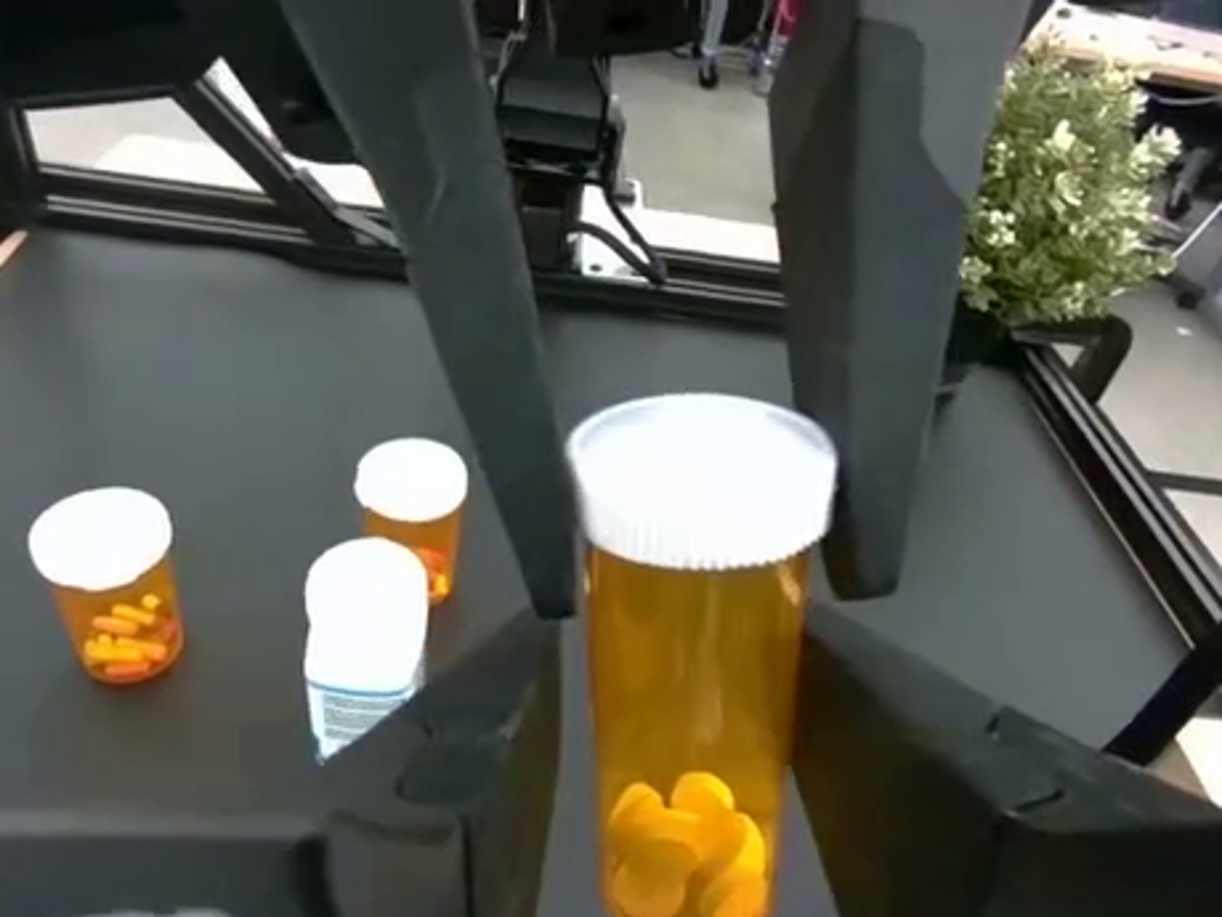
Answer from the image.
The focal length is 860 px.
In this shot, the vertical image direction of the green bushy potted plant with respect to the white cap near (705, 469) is up.
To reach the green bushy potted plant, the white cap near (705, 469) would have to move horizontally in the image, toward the right.
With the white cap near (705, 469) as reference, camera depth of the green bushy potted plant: farther.
